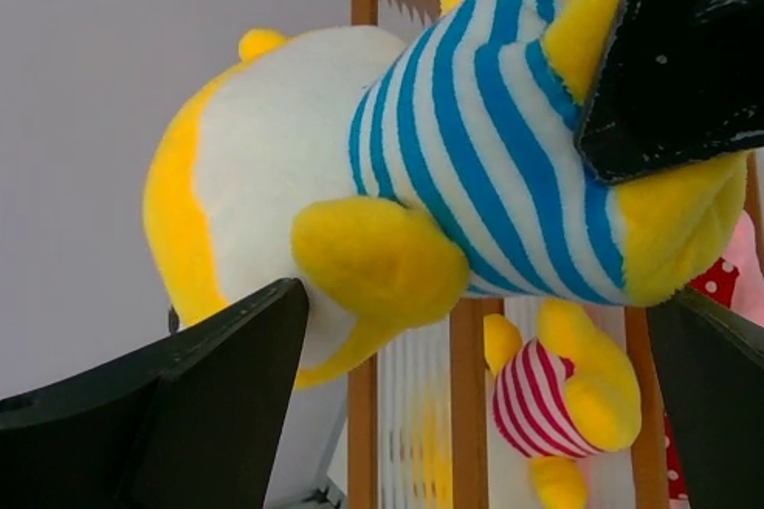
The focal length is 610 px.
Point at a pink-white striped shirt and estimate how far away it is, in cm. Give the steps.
Location: (532, 416)
Endpoints: (520, 350), (553, 455)
Apparent size = sqrt((553 - 520)^2 + (455 - 350)^2) = 110 px
Actual size ≈ 6.6 cm
Depth = focal length * actual size / apparent size = 610 * 6.6 / 110 = 36.6 cm
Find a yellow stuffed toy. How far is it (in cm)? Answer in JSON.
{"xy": [408, 179], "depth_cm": 13.2}
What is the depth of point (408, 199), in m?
0.13
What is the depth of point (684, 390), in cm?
12.0
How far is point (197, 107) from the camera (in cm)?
16.6
